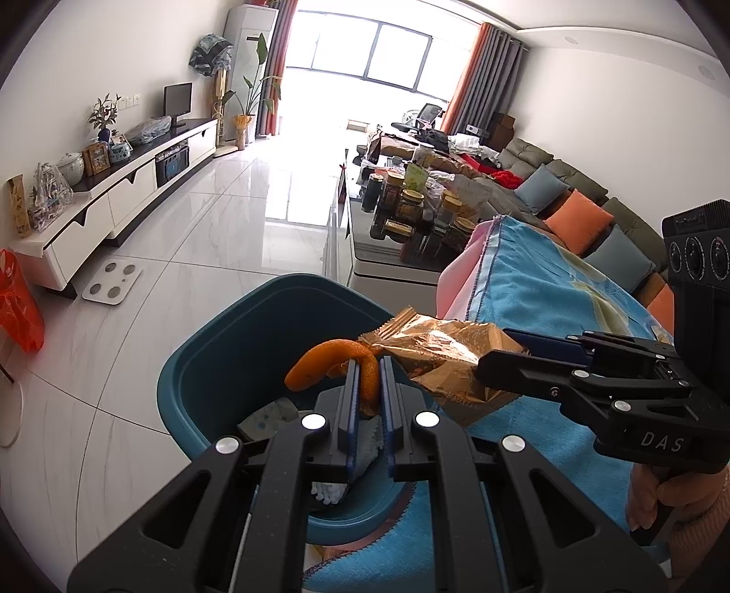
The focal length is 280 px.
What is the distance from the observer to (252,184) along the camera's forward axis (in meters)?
1.890

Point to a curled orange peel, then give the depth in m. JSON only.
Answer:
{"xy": [320, 365], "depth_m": 0.117}

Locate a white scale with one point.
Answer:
(112, 283)

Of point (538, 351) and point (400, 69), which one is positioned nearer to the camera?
point (538, 351)

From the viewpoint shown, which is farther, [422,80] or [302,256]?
[422,80]

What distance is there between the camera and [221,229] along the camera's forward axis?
137.7 centimetres

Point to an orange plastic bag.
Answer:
(18, 301)

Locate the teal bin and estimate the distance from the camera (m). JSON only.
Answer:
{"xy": [219, 356], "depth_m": 0.206}

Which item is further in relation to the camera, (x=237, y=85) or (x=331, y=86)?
(x=331, y=86)

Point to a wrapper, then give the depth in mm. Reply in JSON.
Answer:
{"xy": [438, 351], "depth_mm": 141}

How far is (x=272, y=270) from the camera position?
1.248 meters

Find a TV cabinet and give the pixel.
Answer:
(114,178)

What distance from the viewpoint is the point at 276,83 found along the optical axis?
96.21 inches

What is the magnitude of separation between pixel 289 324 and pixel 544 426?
0.231 metres

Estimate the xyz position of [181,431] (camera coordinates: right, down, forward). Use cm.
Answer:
(-11.0, 8.1, 12.3)

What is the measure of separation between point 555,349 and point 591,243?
6.136 ft

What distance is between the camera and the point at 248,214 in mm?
1563

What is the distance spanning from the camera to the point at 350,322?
0.253 m

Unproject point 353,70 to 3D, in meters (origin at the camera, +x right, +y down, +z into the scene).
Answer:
(-0.245, -3.664, 3.509)

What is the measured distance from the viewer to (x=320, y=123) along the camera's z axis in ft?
12.746

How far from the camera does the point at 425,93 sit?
3809 millimetres

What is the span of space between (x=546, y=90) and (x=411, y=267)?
10.420 feet

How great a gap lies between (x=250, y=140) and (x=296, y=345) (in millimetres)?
3205
